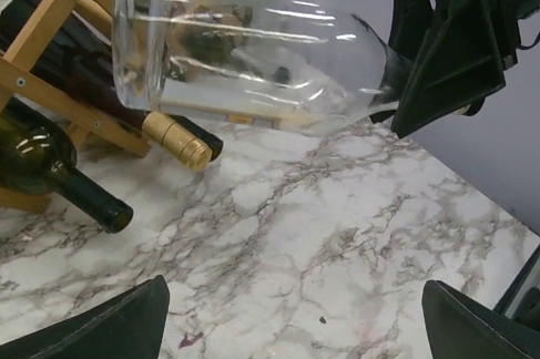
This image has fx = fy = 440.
Relative to the gripper, is the wine bottle near x=74, y=61 on the right? (yes/no)
No.

Quick check: if the gripper pushes 700 mm straight ahead, do the fingertips stop short of the wine bottle near x=74, y=61? (yes/no)
No.

